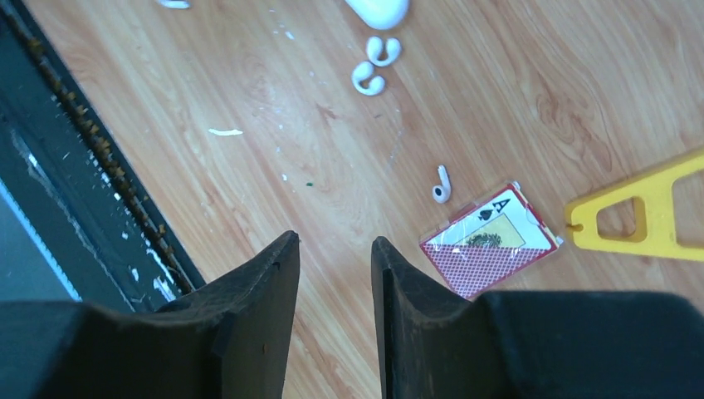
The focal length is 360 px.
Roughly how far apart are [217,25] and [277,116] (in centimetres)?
10.0

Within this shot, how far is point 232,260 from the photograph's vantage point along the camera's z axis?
0.363m

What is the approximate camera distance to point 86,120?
0.380 metres

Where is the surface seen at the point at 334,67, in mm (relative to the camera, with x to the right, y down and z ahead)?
(-12, -113, 311)

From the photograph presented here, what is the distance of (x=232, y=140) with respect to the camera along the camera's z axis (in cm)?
34.0

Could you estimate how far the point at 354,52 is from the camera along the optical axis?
0.306 m

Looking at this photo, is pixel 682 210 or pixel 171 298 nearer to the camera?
pixel 682 210

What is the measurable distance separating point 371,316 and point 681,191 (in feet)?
0.899

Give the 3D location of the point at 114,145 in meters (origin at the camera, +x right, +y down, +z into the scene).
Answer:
(-0.256, -0.057, 0.386)

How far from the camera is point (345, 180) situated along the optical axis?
327 millimetres

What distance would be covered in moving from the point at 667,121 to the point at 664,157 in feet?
0.090

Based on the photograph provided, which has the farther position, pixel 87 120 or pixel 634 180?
pixel 87 120

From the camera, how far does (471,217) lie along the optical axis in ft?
0.956

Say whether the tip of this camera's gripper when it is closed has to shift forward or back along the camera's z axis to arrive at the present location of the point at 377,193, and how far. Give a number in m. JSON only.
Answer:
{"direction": "forward", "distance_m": 0.174}

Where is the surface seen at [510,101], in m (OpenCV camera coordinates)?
(0.132, -0.078, 0.290)

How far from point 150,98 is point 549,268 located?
0.404 m

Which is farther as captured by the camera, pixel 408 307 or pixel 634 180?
pixel 634 180

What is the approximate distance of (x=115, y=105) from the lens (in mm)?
357

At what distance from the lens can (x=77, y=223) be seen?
389mm

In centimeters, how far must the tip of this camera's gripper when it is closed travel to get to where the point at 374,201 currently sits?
17.9

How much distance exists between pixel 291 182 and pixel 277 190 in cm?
1.7

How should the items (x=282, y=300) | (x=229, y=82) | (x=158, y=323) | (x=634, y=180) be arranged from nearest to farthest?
(x=158, y=323), (x=282, y=300), (x=634, y=180), (x=229, y=82)

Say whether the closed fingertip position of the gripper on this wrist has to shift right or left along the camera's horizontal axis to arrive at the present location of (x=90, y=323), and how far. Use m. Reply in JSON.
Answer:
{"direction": "left", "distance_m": 0.020}

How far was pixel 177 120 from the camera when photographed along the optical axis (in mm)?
348

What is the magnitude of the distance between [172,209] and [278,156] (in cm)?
13.0

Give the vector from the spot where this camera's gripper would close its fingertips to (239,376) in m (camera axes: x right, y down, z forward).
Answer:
(-0.016, 0.018, -0.077)

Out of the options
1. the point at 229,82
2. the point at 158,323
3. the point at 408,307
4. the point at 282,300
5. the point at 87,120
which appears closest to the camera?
the point at 158,323
